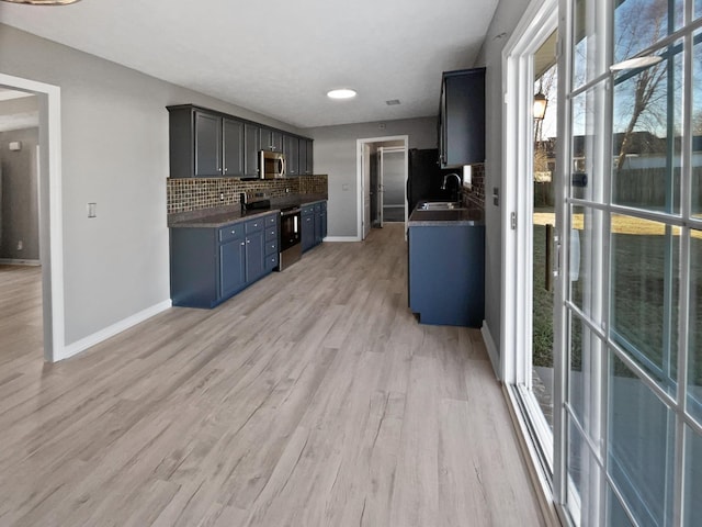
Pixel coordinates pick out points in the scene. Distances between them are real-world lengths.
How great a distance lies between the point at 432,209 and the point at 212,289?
269 centimetres

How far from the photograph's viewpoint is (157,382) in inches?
106

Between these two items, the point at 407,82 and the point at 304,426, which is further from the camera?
the point at 407,82

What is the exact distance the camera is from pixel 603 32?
1088 millimetres

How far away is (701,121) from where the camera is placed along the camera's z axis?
28.1 inches

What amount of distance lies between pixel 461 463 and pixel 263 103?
5.15 metres

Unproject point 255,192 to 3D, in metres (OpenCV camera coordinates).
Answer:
(-1.43, -1.05, 6.48)

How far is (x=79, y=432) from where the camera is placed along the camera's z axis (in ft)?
7.07

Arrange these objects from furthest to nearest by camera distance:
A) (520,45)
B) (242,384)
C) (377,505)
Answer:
(242,384) → (520,45) → (377,505)

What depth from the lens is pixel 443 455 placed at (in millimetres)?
1931

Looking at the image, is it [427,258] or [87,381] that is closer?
[87,381]

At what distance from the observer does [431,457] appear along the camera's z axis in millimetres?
1916

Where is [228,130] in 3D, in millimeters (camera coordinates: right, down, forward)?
(-1391, -1515, 4949)

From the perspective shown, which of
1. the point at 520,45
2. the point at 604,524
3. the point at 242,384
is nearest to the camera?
the point at 604,524

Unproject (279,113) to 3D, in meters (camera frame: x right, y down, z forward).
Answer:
(-1.09, -2.28, 6.62)

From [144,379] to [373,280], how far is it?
3.18 metres

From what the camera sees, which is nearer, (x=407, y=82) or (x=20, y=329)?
(x=20, y=329)

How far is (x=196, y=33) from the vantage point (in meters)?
3.05

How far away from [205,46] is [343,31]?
108 centimetres

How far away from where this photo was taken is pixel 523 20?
6.34ft

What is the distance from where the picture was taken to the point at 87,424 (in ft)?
7.30

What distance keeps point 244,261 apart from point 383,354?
2379 mm

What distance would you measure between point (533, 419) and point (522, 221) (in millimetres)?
1062
